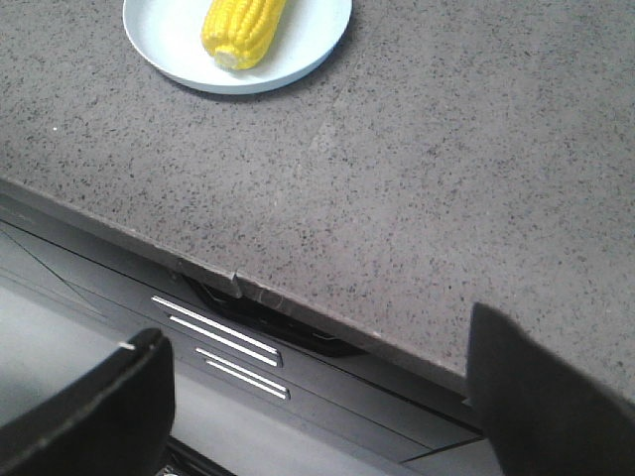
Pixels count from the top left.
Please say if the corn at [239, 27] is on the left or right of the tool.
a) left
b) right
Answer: a
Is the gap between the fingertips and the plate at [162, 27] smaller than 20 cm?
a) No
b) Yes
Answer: a
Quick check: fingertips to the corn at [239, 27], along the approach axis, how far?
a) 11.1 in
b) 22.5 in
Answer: a
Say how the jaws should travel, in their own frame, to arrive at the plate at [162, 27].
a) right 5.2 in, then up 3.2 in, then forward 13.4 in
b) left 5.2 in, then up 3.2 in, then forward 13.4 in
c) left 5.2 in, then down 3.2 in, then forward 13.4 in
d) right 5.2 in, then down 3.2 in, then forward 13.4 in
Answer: b
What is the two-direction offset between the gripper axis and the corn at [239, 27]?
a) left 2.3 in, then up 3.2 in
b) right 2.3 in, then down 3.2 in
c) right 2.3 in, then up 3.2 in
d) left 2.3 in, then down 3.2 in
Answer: a
